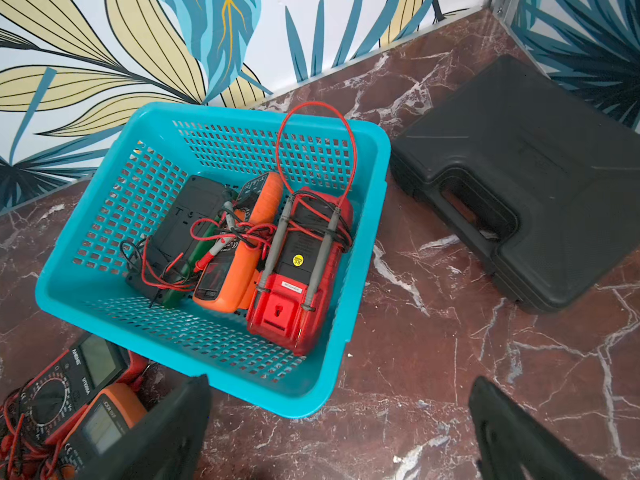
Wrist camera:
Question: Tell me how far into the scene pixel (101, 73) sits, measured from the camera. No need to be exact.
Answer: 0.42 meters

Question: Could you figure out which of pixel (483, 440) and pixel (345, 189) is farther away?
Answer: Pixel (345, 189)

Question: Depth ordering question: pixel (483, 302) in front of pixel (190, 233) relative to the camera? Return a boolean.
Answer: True

